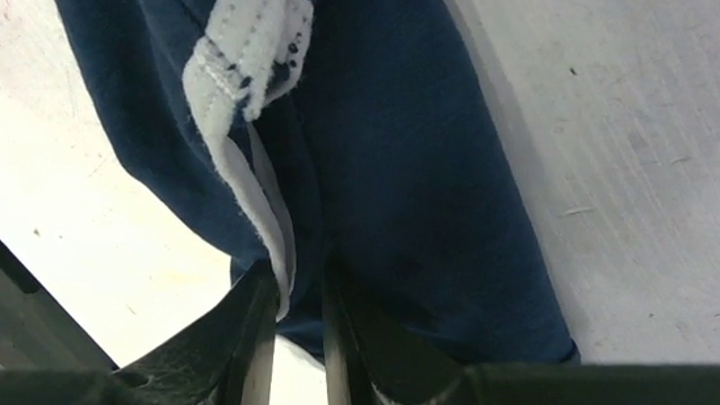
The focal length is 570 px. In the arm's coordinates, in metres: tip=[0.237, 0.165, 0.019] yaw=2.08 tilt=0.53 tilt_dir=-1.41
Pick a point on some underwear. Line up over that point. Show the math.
Underwear: at (386, 155)
Spot straight below the gripper: (296, 277)
Gap right in the image ~ 0.022 m
Gap up in the image ~ 0.046 m
Image right, in the arm's axes = (cos(yaw), sin(yaw)) = (cos(2.08), sin(2.08)) = (-0.487, 0.873)
Image up, in the arm's axes = (-sin(yaw), cos(yaw)) = (-0.873, -0.487)
Move = gap right * image right + gap up * image up = 0.022 * (-0.487, 0.873) + 0.046 * (-0.873, -0.487) = (-0.051, -0.003) m
Target = tip + move = (0.237, 0.165) + (-0.051, -0.003) = (0.186, 0.162) m
Distance to move = sqrt((-0.051)**2 + (-0.003)**2) = 0.051 m
Lined up before the move (within 0.02 m)? 0.051 >= 0.02, so no
